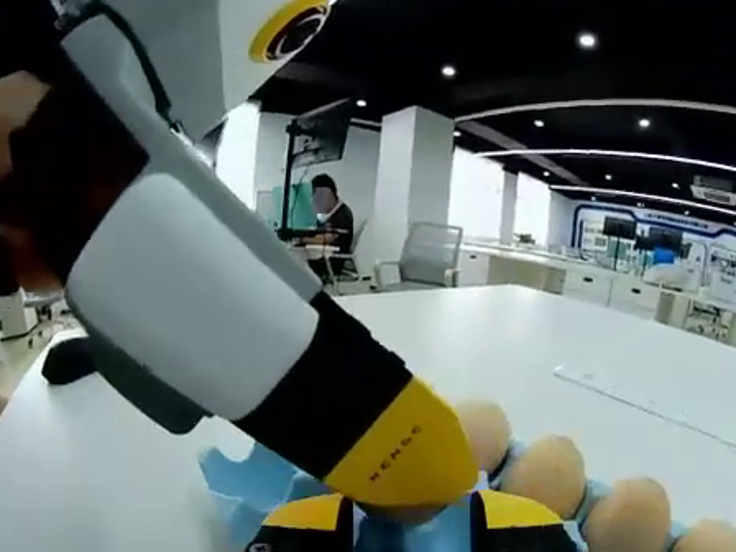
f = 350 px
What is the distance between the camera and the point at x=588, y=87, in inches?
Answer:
112.7in from the camera.
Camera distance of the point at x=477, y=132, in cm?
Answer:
511.5cm, roughly.
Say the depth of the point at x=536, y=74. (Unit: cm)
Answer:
Close to 302.9cm.
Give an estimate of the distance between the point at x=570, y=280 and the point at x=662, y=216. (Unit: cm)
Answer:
I'd say 477.6cm.
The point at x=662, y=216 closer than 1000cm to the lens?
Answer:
yes
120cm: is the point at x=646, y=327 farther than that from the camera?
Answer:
no
